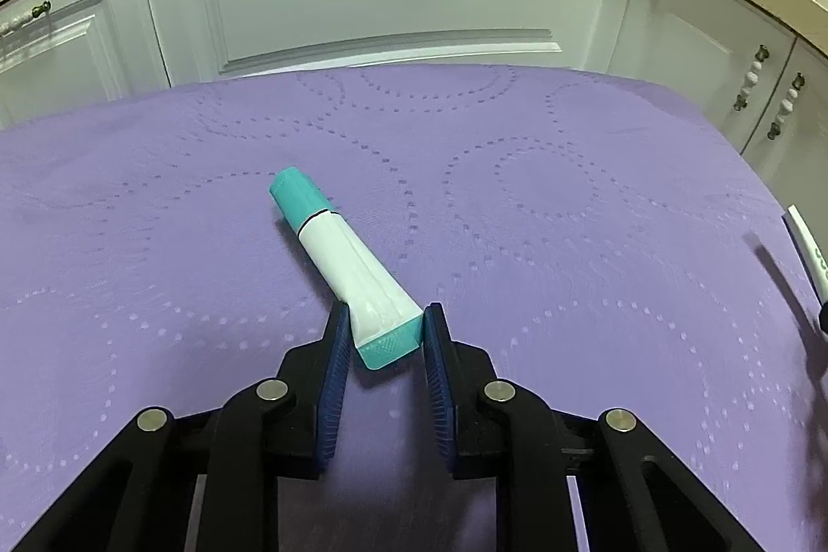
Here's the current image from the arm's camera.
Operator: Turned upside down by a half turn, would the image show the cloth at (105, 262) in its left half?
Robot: no
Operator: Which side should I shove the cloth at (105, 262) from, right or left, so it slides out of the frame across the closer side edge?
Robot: right
